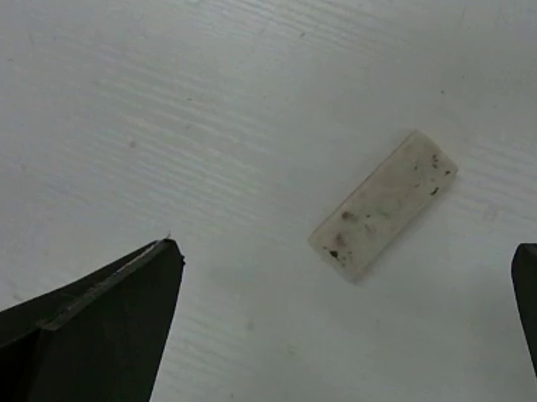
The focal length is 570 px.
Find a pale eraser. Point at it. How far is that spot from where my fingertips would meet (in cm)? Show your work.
Where the fingertips would meet: pixel (343, 255), depth ≈ 14.9 cm
Pale eraser: pixel (413, 178), depth ≈ 19.5 cm
Forward = object depth - fingertip depth = 19.5 - 14.9 = 4.6 cm
Right of the fingertips ≈ 2.4 cm
Down from the fingertips ≈ -2.0 cm
Straight-line distance = sqrt(forward^2 + right^2 + down^2) = sqrt(4.6^2 + 2.4^2 + (-2.0)^2) = 5.6 cm
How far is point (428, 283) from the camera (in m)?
0.20
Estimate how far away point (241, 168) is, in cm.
19.8
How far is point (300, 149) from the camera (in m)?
0.20
